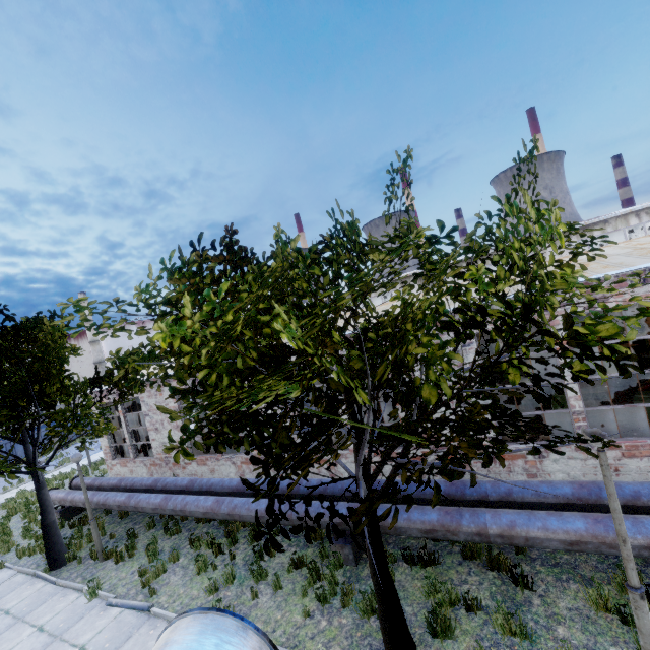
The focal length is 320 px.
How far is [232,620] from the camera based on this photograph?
436cm

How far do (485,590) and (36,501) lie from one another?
71.2 feet

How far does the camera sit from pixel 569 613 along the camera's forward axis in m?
5.25

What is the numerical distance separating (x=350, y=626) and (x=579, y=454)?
21.5ft

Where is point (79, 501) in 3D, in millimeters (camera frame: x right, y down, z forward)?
(-9616, 6909, 12742)

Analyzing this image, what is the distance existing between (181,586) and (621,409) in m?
14.7

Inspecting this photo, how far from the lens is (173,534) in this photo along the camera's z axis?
34.6ft

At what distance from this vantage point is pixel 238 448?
6406 mm

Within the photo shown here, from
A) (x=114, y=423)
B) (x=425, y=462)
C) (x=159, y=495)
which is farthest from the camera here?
(x=114, y=423)

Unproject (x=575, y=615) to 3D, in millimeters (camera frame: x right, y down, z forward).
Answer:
(4005, 4655, 5199)

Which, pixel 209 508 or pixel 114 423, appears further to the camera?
pixel 114 423

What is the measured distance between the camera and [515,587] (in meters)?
5.92

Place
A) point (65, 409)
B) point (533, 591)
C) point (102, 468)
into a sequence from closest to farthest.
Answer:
point (533, 591)
point (65, 409)
point (102, 468)

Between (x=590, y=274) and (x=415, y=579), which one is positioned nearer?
(x=415, y=579)

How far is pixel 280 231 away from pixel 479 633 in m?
6.99

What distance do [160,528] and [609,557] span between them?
12.5m

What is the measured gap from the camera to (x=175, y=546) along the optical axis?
9.93 metres

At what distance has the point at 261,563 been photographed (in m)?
8.25

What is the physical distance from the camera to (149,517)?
1139 cm

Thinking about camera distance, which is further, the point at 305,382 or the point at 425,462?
the point at 425,462

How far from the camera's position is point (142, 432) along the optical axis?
19.6 metres

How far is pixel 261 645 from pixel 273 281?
477cm

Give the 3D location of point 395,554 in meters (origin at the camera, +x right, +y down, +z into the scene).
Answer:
(1.62, 5.24, 7.44)
